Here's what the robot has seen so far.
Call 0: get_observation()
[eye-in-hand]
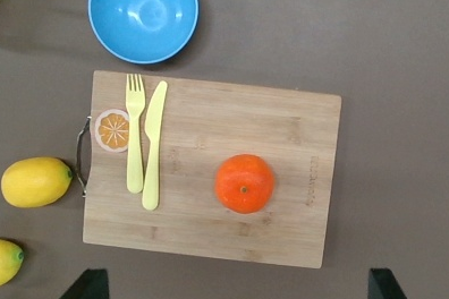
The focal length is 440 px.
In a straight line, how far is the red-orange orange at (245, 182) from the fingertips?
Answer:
Right now, the red-orange orange at (245, 182) is 35.9 centimetres from the gripper tips.
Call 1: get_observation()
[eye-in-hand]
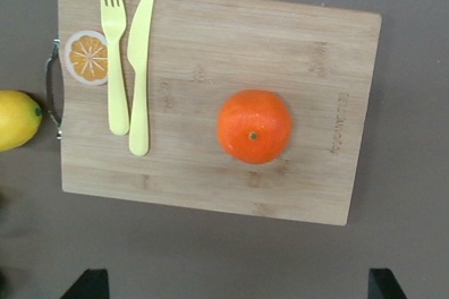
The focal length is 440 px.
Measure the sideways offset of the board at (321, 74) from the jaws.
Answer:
Measured sideways from the fingers, the position of the board at (321, 74) is 6.5 centimetres to the right.
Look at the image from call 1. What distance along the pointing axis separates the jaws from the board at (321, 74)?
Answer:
Along the gripper's pointing direction, the board at (321, 74) lies ahead of the fingertips by 29.8 centimetres.
